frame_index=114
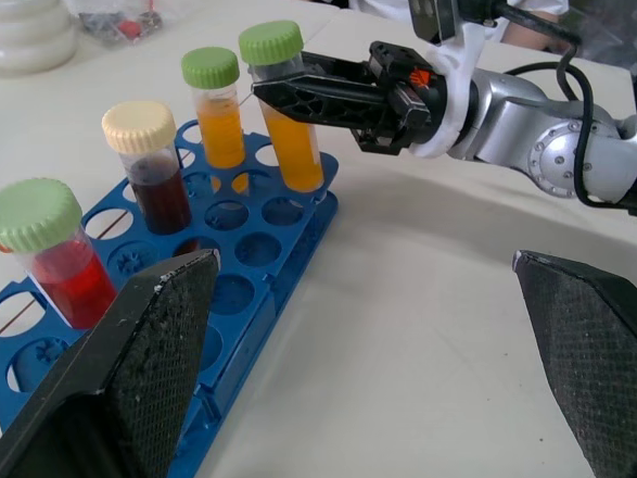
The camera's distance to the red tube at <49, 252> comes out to 18.9 centimeters.
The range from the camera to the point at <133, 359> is 6.3 centimeters.
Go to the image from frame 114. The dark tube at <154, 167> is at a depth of 23.5 centimeters.
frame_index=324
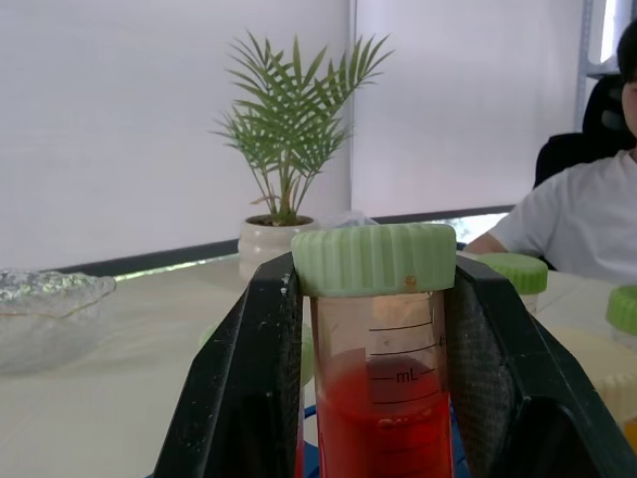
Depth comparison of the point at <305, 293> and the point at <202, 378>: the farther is the point at <305, 293>.
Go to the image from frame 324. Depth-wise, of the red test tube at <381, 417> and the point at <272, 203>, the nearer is the red test tube at <381, 417>.
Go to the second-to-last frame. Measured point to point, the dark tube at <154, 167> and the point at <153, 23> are 42.1 centimeters apart.
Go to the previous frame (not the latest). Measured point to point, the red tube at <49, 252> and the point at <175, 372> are 14.6 centimeters apart.
